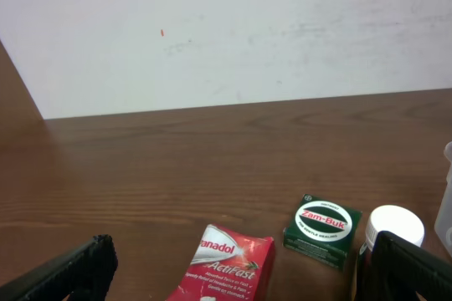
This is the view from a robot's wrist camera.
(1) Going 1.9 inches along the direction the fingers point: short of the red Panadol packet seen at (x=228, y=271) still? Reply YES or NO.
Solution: YES.
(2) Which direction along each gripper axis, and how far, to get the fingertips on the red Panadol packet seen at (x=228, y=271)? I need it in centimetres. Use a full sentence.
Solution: Measured from the fingertips in the end effector's frame, the red Panadol packet seen at (x=228, y=271) lies 0.5 centimetres to the left, 12.0 centimetres down and 9.0 centimetres forward.
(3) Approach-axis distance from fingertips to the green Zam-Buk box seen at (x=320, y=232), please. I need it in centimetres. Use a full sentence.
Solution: The gripper's remaining advance to be level with the green Zam-Buk box seen at (x=320, y=232) is 13.2 centimetres.
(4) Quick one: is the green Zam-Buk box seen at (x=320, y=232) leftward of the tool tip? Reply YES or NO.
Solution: NO.
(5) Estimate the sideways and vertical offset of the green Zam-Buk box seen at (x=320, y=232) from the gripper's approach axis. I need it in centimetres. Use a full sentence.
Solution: In the gripper's frame, pointing the fingers straight at the green Zam-Buk box seen at (x=320, y=232) calls for a shift of 8.3 centimetres to the right and 11.6 centimetres down.
